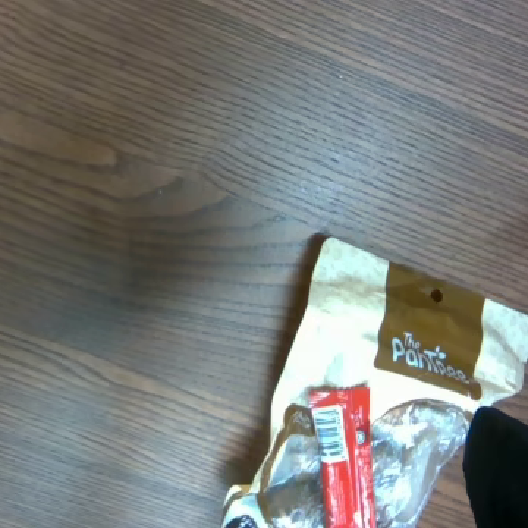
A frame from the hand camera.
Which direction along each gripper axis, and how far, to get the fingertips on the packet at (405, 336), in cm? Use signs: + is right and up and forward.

(11.2, -8.0, 14.9)

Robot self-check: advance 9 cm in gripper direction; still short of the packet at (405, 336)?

Yes

